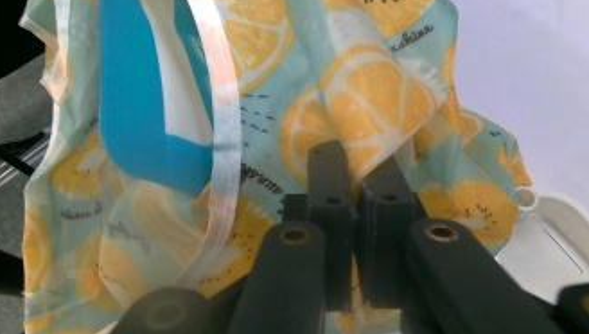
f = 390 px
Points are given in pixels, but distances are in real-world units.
[INFO] the point at [439, 160] distance from the point at [162, 29]: 4 inches.
[INFO] the point at [455, 266] distance from the point at [315, 8]: 3 inches.
[INFO] the point at [318, 320] distance from the point at [519, 42]: 14 inches.
[INFO] extra depth of the point at [439, 160] over the point at [318, 320]: 3 inches.
[INFO] distance from camera to the point at [162, 29]: 4 inches.
[INFO] the point at [455, 266] vs the point at [489, 96] farther: The point at [489, 96].
[INFO] farther object (the point at [315, 8] | the point at [519, 42]): The point at [519, 42].
